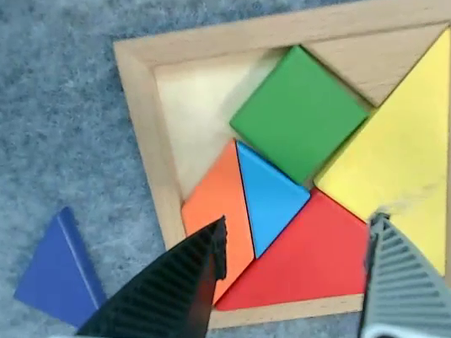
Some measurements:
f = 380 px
What would you say the width of the green square is? (Unit: cm)
around 3.5 centimetres

Estimate the distance that separates the light blue triangle @ (266, 194) and the green square @ (298, 113). (Unit: cm)
around 3.3 centimetres

the square wooden tray vs the red triangle @ (313, 265), which is further away
the red triangle

